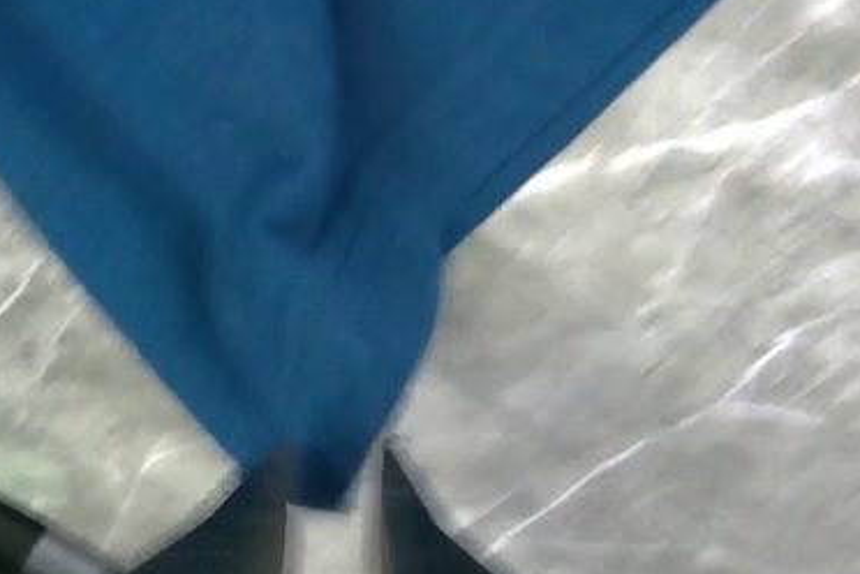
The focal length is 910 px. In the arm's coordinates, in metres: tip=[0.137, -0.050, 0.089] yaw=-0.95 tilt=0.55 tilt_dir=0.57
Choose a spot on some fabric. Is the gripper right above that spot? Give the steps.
Fabric: pixel (255, 47)
Spot straight below the gripper: (335, 342)
Offset right in the image ≈ -0.017 m
Offset up in the image ≈ 0.065 m
Image right, in the arm's axes = (cos(yaw), sin(yaw)) = (cos(-0.95), sin(-0.95)) = (0.582, -0.813)
Image up, in the arm's axes = (-sin(yaw), cos(yaw)) = (0.813, 0.582)
Move = offset right × image right + offset up × image up = -0.017 × (0.582, -0.813) + 0.065 × (0.813, 0.582) = (0.043, 0.052) m
New position = tip + move = (0.137, -0.050) + (0.043, 0.052) = (0.180, 0.002) m
Distance to move = √(0.043² + 0.052²) = 0.067 m
Lined up (within 0.02 m)? 0.067 ≥ 0.02, so no
